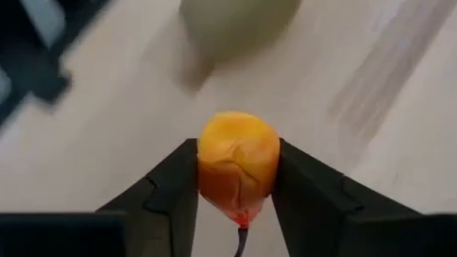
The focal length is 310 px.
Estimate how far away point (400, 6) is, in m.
0.18
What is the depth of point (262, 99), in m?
0.18
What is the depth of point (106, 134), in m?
0.19
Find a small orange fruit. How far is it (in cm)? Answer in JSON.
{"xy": [239, 161], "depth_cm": 8.4}
